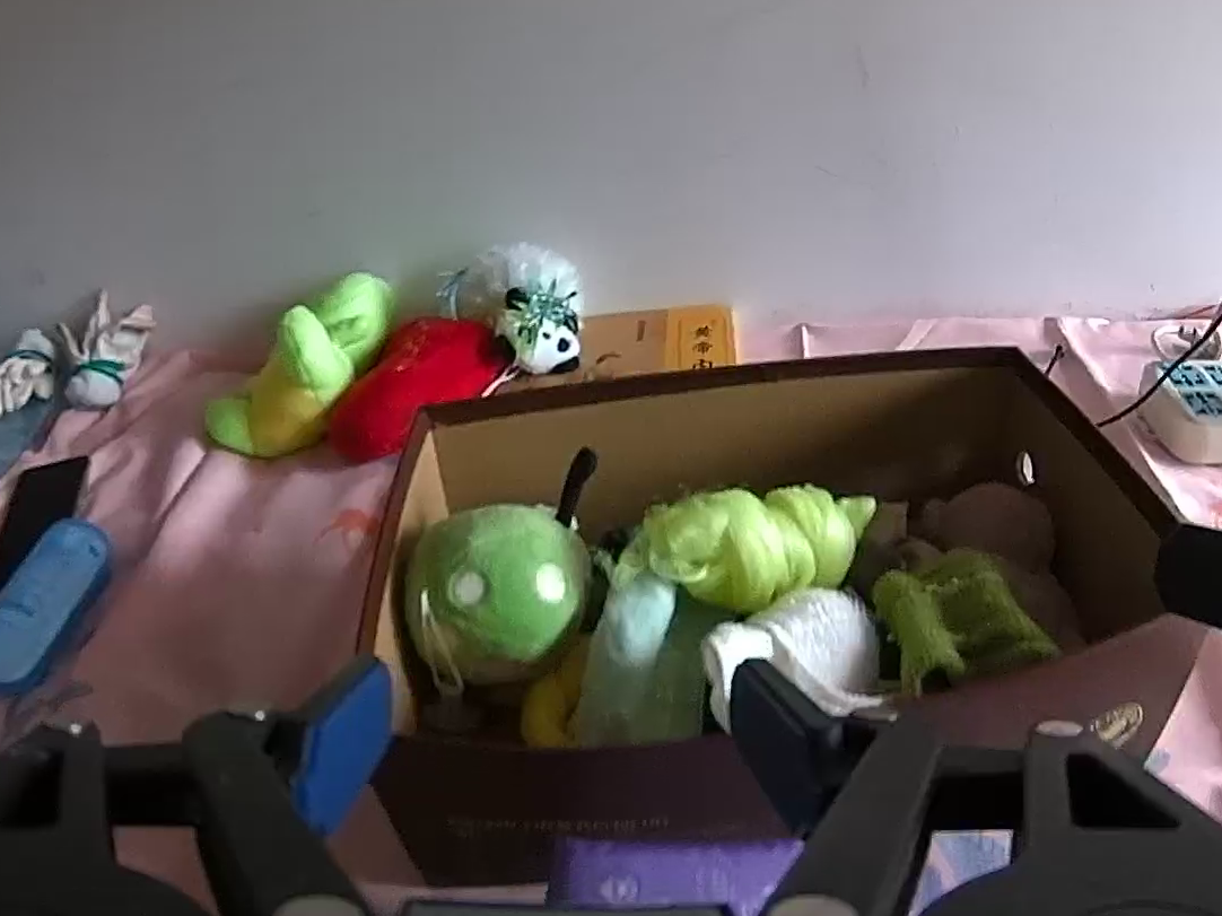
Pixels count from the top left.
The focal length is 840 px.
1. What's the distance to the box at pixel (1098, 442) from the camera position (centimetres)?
about 33.3 cm
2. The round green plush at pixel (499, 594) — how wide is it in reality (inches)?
about 2.9 in
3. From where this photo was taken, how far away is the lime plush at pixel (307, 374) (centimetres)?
about 58.9 cm
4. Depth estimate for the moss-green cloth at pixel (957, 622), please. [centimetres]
about 30.2 cm
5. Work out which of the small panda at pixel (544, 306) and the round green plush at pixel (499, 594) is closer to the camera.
the round green plush
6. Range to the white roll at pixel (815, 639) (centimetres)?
about 29.9 cm
